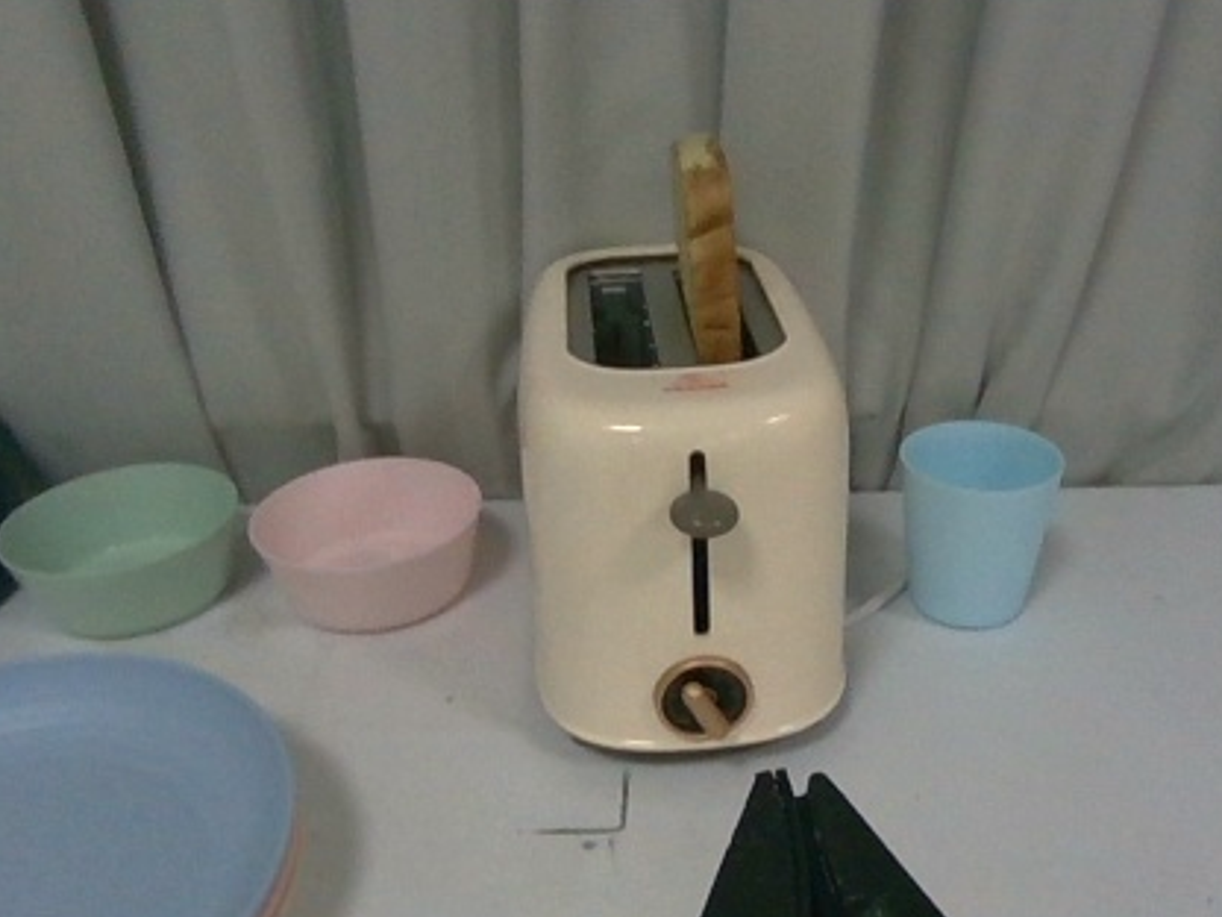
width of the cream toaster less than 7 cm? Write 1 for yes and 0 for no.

0

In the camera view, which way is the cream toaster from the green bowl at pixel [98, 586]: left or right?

Right

